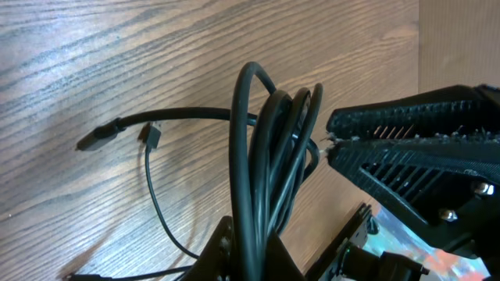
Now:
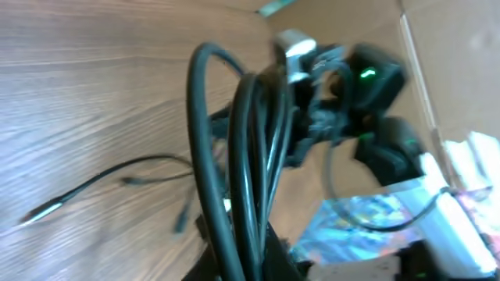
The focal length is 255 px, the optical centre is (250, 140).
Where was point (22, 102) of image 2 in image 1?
out of view
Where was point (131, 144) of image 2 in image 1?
[203, 69]
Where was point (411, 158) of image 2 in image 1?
moved
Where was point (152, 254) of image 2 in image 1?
hidden
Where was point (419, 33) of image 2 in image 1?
out of view
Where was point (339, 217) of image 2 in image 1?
hidden
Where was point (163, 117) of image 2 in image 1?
[253, 24]
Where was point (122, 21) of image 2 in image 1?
out of view
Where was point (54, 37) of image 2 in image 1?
out of view
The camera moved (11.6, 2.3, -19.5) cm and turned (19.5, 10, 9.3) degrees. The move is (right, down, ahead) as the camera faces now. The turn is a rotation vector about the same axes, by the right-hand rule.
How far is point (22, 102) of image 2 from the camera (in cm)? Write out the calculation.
Match in image 1: out of view, so can't triangulate
Estimated depth ≈ 36.0 cm
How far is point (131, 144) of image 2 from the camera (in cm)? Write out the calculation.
Match in image 1: (203, 69)
Lens distortion: small
Without the rotation = (203, 69) rotated by (-19.5, -10, -9.3) degrees = (153, 168)
Shift in y = 168 - 144 = 24 px
Pixels from centre = 168 - 140 = 28 px
Depth = (focal length · move down - pixels from centre · move ahead) / shift = (255 · 2.3 - 28 · (-19.5)) / 24 = (586.5 - (-546)) / 24 = 1132.5 / 24 = 47.2 cm
